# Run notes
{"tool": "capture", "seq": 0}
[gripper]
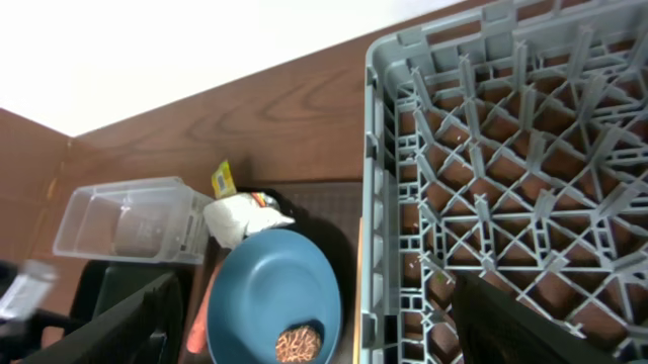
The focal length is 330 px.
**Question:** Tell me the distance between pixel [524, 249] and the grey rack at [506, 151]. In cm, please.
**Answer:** Roughly 11.0 centimetres

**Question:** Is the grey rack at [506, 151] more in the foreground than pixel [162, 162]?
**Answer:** Yep

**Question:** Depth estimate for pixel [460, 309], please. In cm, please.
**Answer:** Roughly 8.8 centimetres

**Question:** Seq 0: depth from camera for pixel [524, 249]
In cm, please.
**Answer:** Roughly 33.3 centimetres

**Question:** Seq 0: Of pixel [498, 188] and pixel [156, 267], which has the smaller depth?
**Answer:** Pixel [498, 188]

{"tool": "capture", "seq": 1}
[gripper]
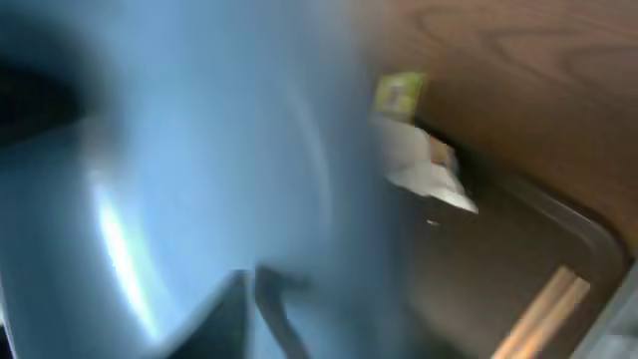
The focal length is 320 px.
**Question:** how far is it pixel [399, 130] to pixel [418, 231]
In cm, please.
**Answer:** Roughly 11.4 centimetres

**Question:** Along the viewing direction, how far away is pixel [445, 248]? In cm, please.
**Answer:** Roughly 33.8 centimetres

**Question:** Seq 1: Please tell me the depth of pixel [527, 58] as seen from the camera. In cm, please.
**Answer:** Roughly 38.3 centimetres

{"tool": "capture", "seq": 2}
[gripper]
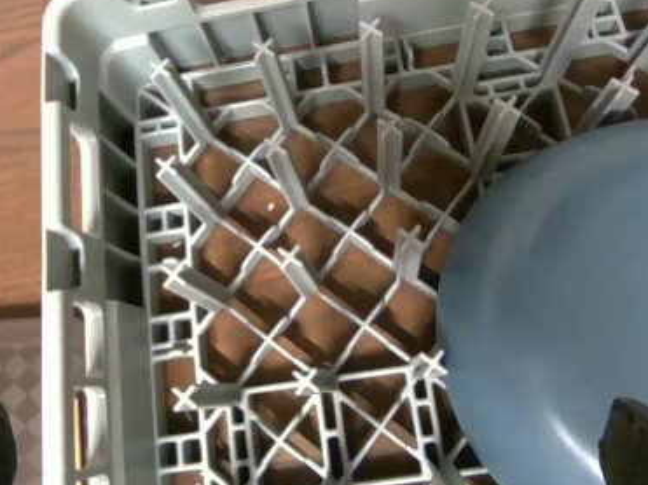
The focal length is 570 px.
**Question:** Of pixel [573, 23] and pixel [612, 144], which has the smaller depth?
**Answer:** Pixel [612, 144]

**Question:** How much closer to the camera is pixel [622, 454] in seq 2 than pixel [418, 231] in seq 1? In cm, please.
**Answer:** 26.8 centimetres

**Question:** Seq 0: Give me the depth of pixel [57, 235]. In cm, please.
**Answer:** Roughly 61.8 centimetres

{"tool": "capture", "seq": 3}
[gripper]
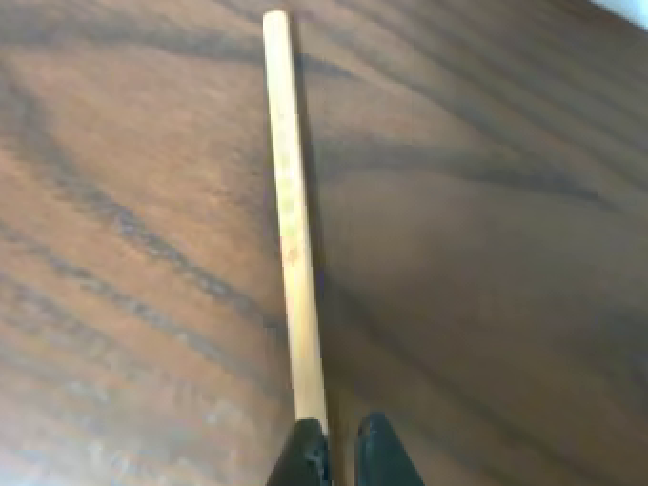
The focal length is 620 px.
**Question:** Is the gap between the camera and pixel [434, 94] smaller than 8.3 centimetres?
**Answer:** Nope

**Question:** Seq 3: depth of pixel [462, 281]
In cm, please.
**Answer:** Roughly 17.2 centimetres

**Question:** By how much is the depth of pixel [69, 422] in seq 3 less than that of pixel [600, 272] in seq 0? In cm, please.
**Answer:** 15.2 centimetres

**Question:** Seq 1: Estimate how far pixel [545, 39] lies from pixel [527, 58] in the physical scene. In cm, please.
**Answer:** Roughly 3.1 centimetres

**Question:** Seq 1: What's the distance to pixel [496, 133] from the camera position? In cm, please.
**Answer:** Roughly 36.4 centimetres

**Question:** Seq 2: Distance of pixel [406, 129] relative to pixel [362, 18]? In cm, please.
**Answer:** Roughly 7.0 centimetres

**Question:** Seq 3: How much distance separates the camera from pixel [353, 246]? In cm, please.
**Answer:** Roughly 17.0 centimetres

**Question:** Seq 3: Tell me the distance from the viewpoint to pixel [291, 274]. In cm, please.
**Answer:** Roughly 16.5 centimetres

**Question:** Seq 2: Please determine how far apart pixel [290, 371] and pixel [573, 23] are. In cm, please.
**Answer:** Roughly 23.8 centimetres

